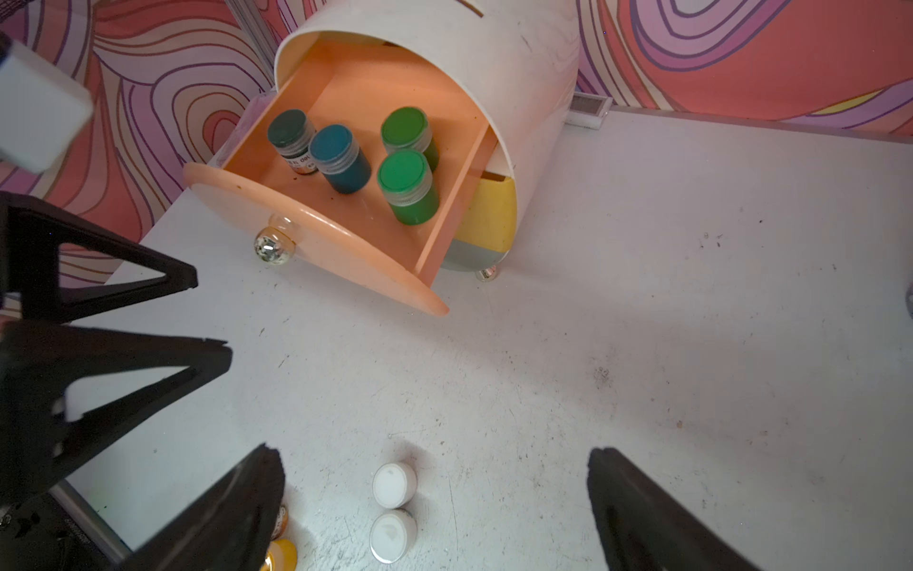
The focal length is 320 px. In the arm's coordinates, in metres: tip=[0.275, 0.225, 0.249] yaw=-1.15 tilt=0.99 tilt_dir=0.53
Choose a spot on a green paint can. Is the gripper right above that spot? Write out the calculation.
Green paint can: at (404, 173)
Going straight down, the gripper lands at: (484, 476)
Error right in the picture ≈ -0.031 m
Error up in the picture ≈ 0.155 m
Picture right, in the arm's axes = (cos(yaw), sin(yaw)) = (cos(-1.15), sin(-1.15)) = (0.408, -0.913)
Picture up, in the arm's axes = (-sin(yaw), cos(yaw)) = (0.913, 0.408)
Move = error right × picture right + error up × picture up = -0.031 × (0.408, -0.913) + 0.155 × (0.913, 0.408) = (0.129, 0.092) m
Target = tip + move = (0.275, 0.225) + (0.129, 0.092) = (0.404, 0.317) m
Distance to move = √(0.129² + 0.092²) = 0.158 m
Lined up (within 0.02 m)? 0.158 ≥ 0.02, so no
